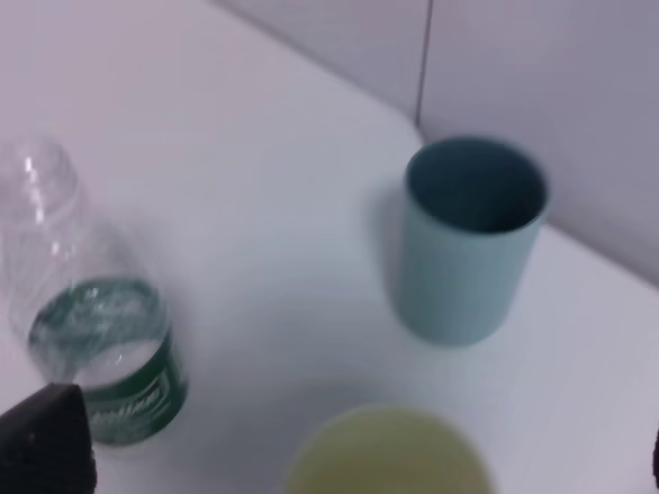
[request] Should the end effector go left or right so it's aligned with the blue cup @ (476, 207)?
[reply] right
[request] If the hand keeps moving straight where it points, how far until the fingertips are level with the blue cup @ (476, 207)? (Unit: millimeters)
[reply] 286 mm
